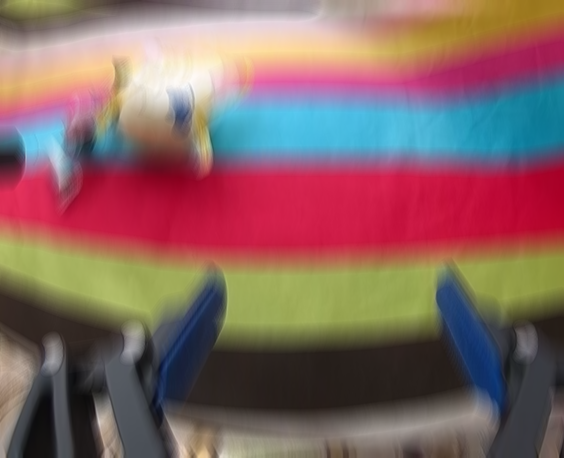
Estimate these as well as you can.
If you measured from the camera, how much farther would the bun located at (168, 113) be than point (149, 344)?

9.4 centimetres.

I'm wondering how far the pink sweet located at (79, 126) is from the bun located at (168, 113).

9.2 centimetres.

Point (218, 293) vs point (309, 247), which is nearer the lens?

Point (218, 293).

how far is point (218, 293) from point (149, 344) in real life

3.9 centimetres.

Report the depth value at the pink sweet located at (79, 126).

19.6 centimetres.

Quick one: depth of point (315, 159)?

20.0 centimetres.

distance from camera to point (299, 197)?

18.8 centimetres.

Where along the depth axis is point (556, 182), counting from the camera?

16.2 centimetres.

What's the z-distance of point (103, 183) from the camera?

20.8 centimetres.

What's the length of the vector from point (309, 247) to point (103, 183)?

16.0 centimetres.

